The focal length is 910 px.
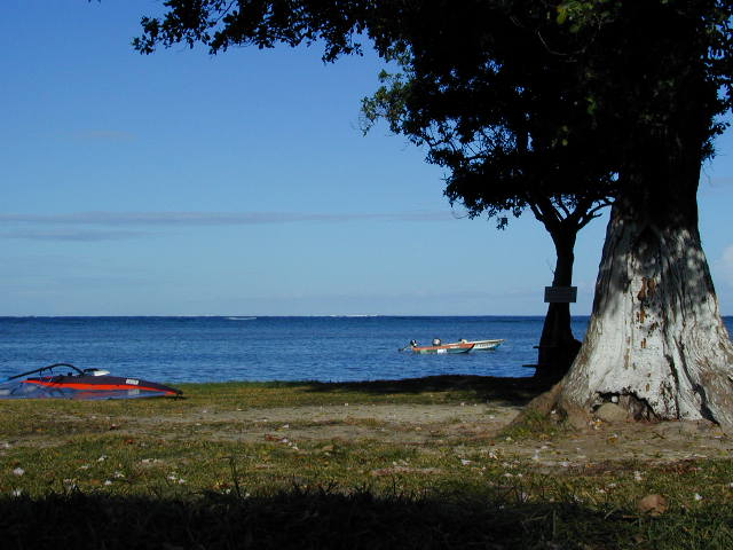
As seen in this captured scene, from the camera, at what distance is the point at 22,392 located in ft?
82.1

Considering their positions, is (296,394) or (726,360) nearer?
(726,360)

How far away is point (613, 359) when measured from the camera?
564 inches

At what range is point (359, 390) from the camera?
81.5 feet

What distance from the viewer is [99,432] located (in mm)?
14875

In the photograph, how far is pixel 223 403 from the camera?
21.0 meters

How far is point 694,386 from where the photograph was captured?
45.4 feet

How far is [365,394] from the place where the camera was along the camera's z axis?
75.6 feet

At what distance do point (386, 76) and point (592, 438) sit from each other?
19.4 m

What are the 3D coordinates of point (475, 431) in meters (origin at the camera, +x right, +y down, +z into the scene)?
(1.77, 2.53, 14.69)

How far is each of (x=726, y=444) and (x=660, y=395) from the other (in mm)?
1762

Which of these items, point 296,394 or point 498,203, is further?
point 498,203

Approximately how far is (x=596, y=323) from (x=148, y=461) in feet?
24.9

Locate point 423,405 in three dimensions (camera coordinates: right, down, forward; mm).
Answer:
(1237, 2837, 19781)

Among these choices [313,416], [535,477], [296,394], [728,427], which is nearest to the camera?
[535,477]

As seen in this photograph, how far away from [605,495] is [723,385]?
22.5ft

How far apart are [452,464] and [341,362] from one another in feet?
199

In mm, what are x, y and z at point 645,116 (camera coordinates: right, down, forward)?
(4067, -2313, 13219)

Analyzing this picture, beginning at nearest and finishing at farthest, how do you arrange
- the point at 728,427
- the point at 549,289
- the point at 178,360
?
1. the point at 728,427
2. the point at 549,289
3. the point at 178,360

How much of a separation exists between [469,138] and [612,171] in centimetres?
433

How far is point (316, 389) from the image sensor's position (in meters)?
26.0

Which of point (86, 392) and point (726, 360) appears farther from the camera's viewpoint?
point (86, 392)

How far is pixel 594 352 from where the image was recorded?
14492 mm
